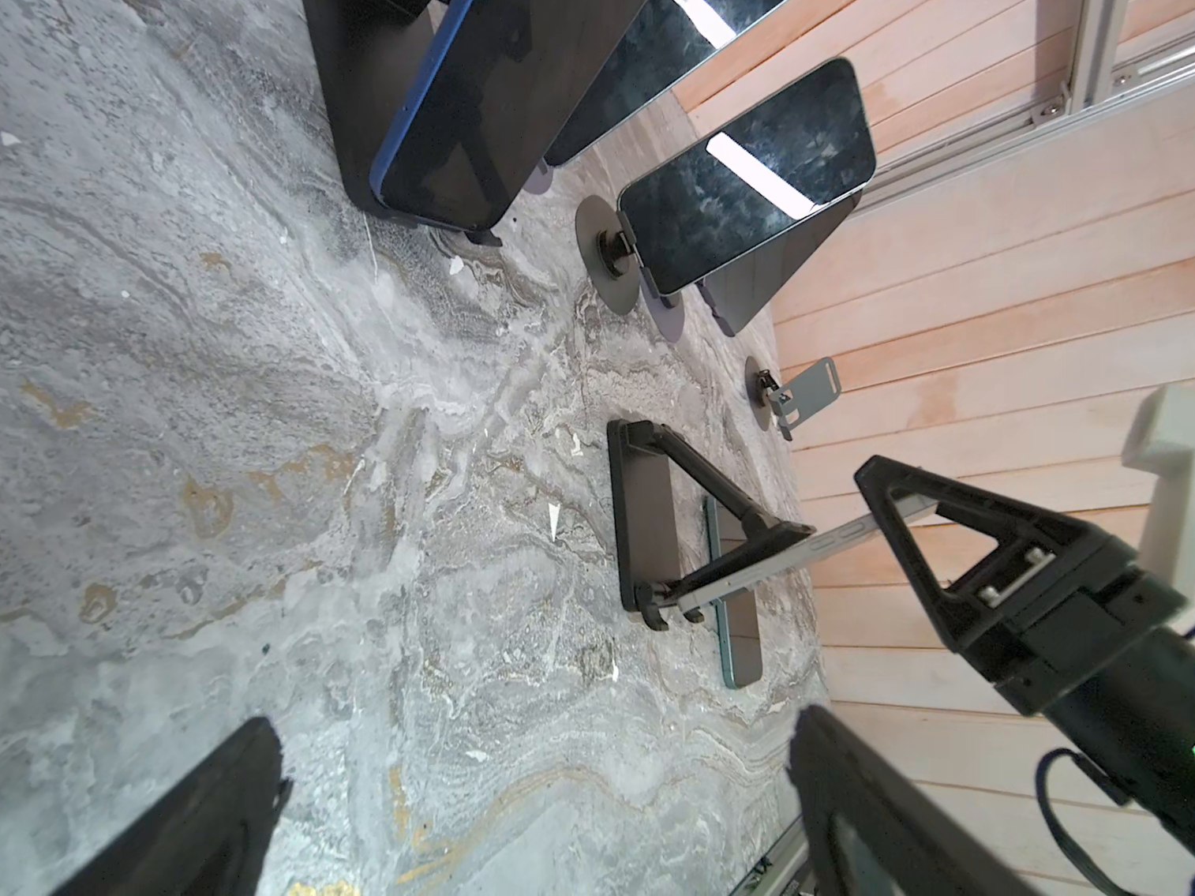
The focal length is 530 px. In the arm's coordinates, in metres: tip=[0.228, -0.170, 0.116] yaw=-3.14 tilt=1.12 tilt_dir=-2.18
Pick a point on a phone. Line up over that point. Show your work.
Phone: pixel (824, 545)
Going straight down, the gripper lands at: (256, 710)
Offset right in the picture ≈ 0.235 m
Offset up in the picture ≈ 0.064 m
Picture right, in the arm's axes = (cos(yaw), sin(yaw)) = (cos(-3.14), sin(-3.14)) = (-1.000, -0.002)
Picture up, in the arm's axes = (-sin(yaw), cos(yaw)) = (0.002, -1.000)
Move = offset right × picture right + offset up × picture up = 0.235 × (-1.000, -0.002) + 0.064 × (0.002, -1.000) = (-0.235, -0.064) m
New position = tip + move = (0.228, -0.170) + (-0.235, -0.064) = (-0.007, -0.234) m
Length of the move = √((-0.235)² + (-0.064)²) = 0.244 m
Lined up before the move (within 0.02 m)? 0.244 ≥ 0.02, so no
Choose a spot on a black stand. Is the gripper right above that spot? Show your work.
Black stand: pixel (644, 515)
Going straight down, the gripper lands at: (256, 710)
Offset right in the picture ≈ 0.228 m
Offset up in the picture ≈ 0.093 m
Picture right, in the arm's axes = (cos(yaw), sin(yaw)) = (cos(-3.14), sin(-3.14)) = (-1.000, -0.002)
Picture up, in the arm's axes = (-sin(yaw), cos(yaw)) = (0.002, -1.000)
Move = offset right × picture right + offset up × picture up = 0.228 × (-1.000, -0.002) + 0.093 × (0.002, -1.000) = (-0.228, -0.093) m
New position = tip + move = (0.228, -0.170) + (-0.228, -0.093) = (0.000, -0.263) m
Length of the move = √((-0.228)² + (-0.093)²) = 0.246 m
Lined up (within 0.02 m)? 0.246 ≥ 0.02, so no
